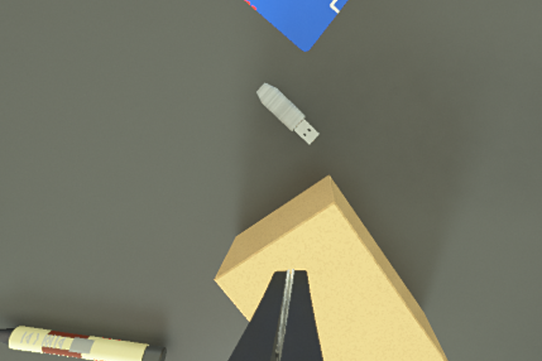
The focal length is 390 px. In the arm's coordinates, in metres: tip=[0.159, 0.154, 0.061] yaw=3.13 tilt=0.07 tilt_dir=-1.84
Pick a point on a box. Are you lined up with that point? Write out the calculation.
Box: at (345, 301)
Where the gripper would land: (301, 184)
Offset right in the picture ≈ 0.021 m
Offset up in the picture ≈ -0.045 m
Picture right, in the arm's axes = (cos(yaw), sin(yaw)) = (cos(3.13), sin(3.13)) = (-1.000, 0.012)
Picture up, in the arm's axes = (-sin(yaw), cos(yaw)) = (-0.012, -1.000)
Move = offset right * picture right + offset up * picture up = 0.021 * (-1.000, 0.012) + (-0.045) * (-0.012, -1.000) = (-0.020, 0.045) m
Goal = tip + move = (0.159, 0.154) + (-0.020, 0.045) = (0.139, 0.199) m
Distance to move = sqrt((-0.020)^2 + 0.045^2) = 0.049 m
Lined up (within 0.02 m)? 0.049 >= 0.02, so no
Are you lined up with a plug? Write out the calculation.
Plug: at (286, 112)
Where the gripper would land: (301, 184)
Offset right in the picture ≈ -0.006 m
Offset up in the picture ≈ 0.043 m
Picture right, in the arm's axes = (cos(yaw), sin(yaw)) = (cos(3.13), sin(3.13)) = (-1.000, 0.012)
Picture up, in the arm's axes = (-sin(yaw), cos(yaw)) = (-0.012, -1.000)
Move = offset right * picture right + offset up * picture up = -0.006 * (-1.000, 0.012) + 0.043 * (-0.012, -1.000) = (0.005, -0.043) m
Goal = tip + move = (0.159, 0.154) + (0.005, -0.043) = (0.164, 0.111) m
Distance to move = sqrt(0.005^2 + (-0.043)^2) = 0.043 m
Lined up (within 0.02 m)? 0.043 >= 0.02, so no
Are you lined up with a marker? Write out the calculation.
Marker: at (82, 346)
Where the gripper would land: (301, 184)
Offset right in the picture ≈ -0.141 m
Offset up in the picture ≈ -0.097 m
Picture right, in the arm's axes = (cos(yaw), sin(yaw)) = (cos(3.13), sin(3.13)) = (-1.000, 0.012)
Picture up, in the arm's axes = (-sin(yaw), cos(yaw)) = (-0.012, -1.000)
Move = offset right * picture right + offset up * picture up = -0.141 * (-1.000, 0.012) + (-0.097) * (-0.012, -1.000) = (0.142, 0.095) m
Goal = tip + move = (0.159, 0.154) + (0.142, 0.095) = (0.301, 0.249) m
Distance to move = sqrt(0.142^2 + 0.095^2) = 0.171 m
Lined up (within 0.02 m)? 0.171 >= 0.02, so no
